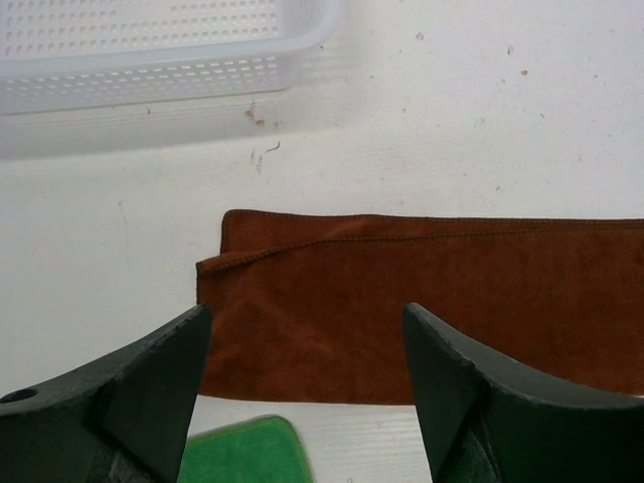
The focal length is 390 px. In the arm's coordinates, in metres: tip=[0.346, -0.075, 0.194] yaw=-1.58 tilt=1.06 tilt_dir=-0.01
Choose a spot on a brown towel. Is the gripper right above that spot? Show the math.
Brown towel: pixel (307, 294)
Spot straight below the gripper: (313, 322)
Error right in the picture ≈ -0.005 m
Error up in the picture ≈ 0.022 m
Picture right, in the arm's axes = (cos(yaw), sin(yaw)) = (cos(-1.58), sin(-1.58)) = (-0.009, -1.000)
Picture up, in the arm's axes = (-sin(yaw), cos(yaw)) = (1.000, -0.009)
Move = error right * picture right + error up * picture up = -0.005 * (-0.009, -1.000) + 0.022 * (1.000, -0.009) = (0.022, 0.005) m
New position = tip + move = (0.346, -0.075) + (0.022, 0.005) = (0.368, -0.070) m
Distance to move = sqrt(0.022^2 + 0.005^2) = 0.023 m
Lined up (within 0.02 m)? 0.023 >= 0.02, so no
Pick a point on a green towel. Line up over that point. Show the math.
Green towel: pixel (260, 450)
Spot straight below the gripper: (313, 322)
Error right in the picture ≈ -0.040 m
Error up in the picture ≈ -0.098 m
Picture right, in the arm's axes = (cos(yaw), sin(yaw)) = (cos(-1.58), sin(-1.58)) = (-0.009, -1.000)
Picture up, in the arm's axes = (-sin(yaw), cos(yaw)) = (1.000, -0.009)
Move = error right * picture right + error up * picture up = -0.040 * (-0.009, -1.000) + (-0.098) * (1.000, -0.009) = (-0.098, 0.041) m
New position = tip + move = (0.346, -0.075) + (-0.098, 0.041) = (0.248, -0.034) m
Distance to move = sqrt((-0.098)^2 + 0.041^2) = 0.106 m
Already lined up (within 0.02 m)? 0.106 >= 0.02, so no
